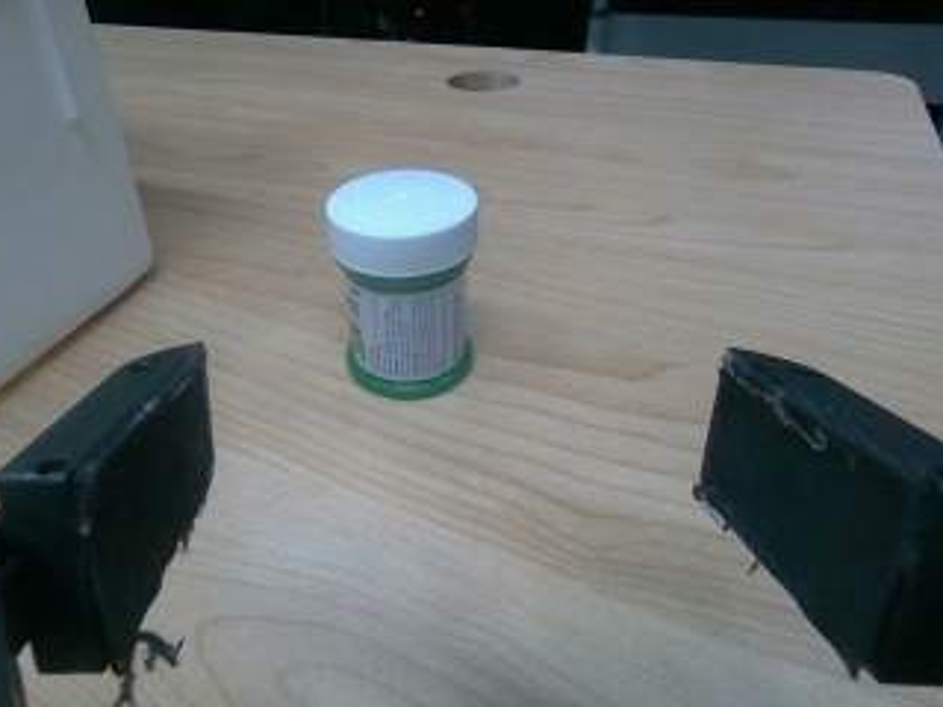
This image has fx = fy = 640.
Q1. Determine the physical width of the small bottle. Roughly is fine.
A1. 0.03 metres

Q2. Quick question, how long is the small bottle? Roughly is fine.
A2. 0.06 metres

